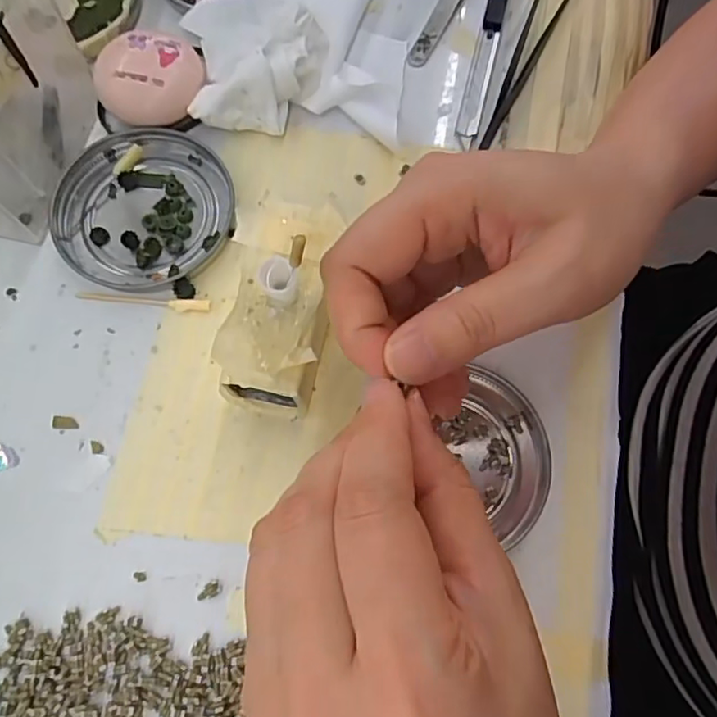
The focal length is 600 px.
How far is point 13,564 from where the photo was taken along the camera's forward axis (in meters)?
0.24

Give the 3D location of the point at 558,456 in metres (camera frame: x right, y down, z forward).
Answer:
(0.085, 0.041, 0.251)

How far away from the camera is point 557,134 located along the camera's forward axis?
0.29 metres

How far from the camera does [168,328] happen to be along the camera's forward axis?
264 mm

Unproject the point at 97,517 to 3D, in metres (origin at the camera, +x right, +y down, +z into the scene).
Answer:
(-0.104, 0.063, 0.242)

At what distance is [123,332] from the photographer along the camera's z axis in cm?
26.4

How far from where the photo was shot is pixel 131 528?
239 mm

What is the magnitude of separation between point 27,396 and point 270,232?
12.3cm

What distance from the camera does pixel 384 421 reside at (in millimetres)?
150

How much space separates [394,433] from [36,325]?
0.632 feet

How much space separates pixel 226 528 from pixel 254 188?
15.4 centimetres

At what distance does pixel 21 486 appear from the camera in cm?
24.6

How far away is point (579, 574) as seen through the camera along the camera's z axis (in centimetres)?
23.5

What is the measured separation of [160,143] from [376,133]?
0.10 meters

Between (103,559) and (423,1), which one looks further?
(423,1)

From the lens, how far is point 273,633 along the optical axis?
0.13 metres

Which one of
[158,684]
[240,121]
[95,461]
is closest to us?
[158,684]

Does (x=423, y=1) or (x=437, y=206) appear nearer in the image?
(x=437, y=206)

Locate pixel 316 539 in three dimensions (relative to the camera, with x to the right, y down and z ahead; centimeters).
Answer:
(-0.9, 4.1, 13.4)

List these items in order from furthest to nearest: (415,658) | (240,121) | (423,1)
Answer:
(423,1) → (240,121) → (415,658)

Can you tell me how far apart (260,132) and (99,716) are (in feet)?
0.83

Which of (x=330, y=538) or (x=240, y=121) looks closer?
(x=330, y=538)

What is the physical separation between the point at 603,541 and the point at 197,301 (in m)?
0.20
